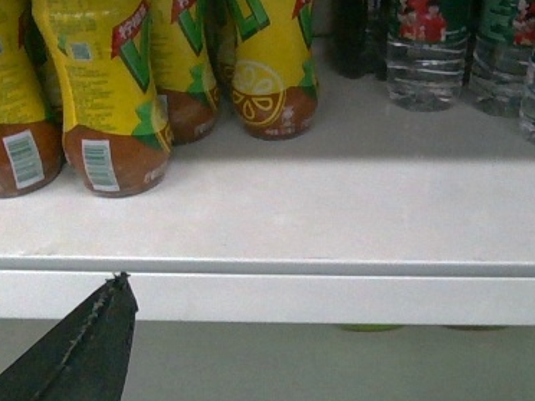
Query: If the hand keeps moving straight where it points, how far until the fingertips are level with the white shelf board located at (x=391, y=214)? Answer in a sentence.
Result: The axial distance from the jaws to the white shelf board located at (x=391, y=214) is 22.3 cm.
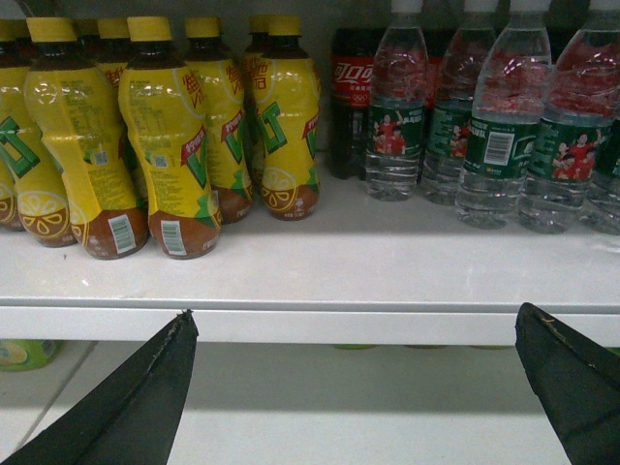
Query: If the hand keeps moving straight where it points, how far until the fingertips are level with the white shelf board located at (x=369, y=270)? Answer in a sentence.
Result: The axial distance from the jaws to the white shelf board located at (x=369, y=270) is 22.4 cm.
